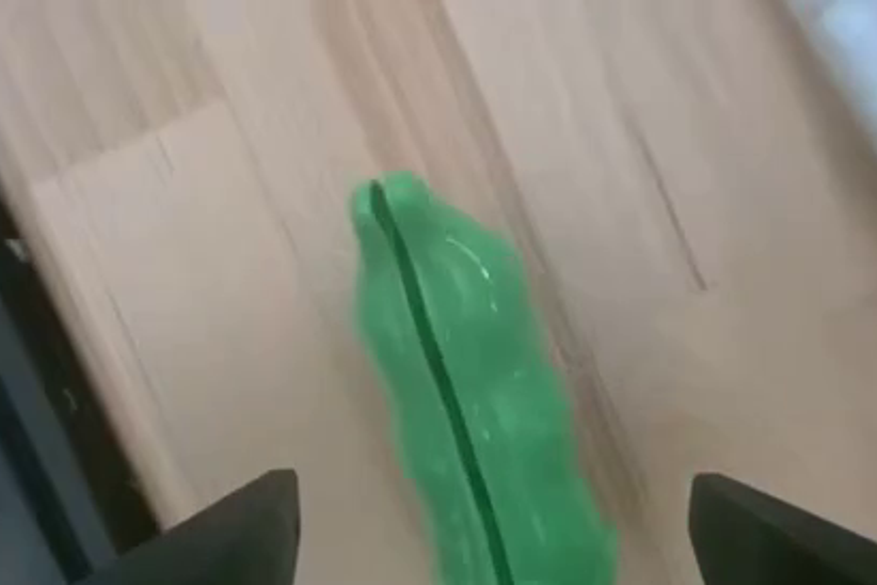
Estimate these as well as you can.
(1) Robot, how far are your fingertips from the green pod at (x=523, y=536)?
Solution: The fingertips are 0.7cm from the green pod at (x=523, y=536).
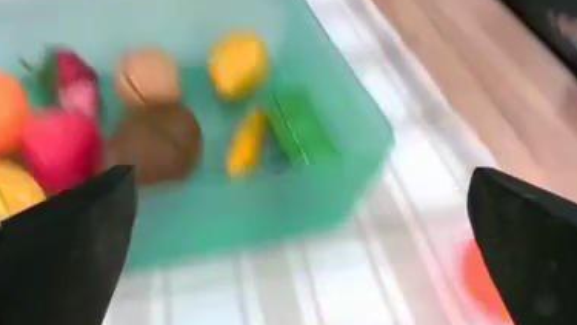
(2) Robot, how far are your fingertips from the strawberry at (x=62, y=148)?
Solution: The fingertips are 19.4cm from the strawberry at (x=62, y=148).
